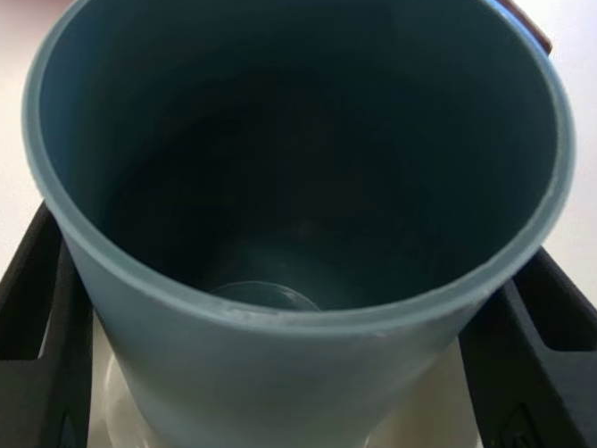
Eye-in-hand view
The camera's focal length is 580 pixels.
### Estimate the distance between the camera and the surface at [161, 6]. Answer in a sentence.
I'd estimate 10.3 cm.

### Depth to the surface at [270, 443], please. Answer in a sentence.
I'd say 10.3 cm.

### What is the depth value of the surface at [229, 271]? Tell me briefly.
17.7 cm.

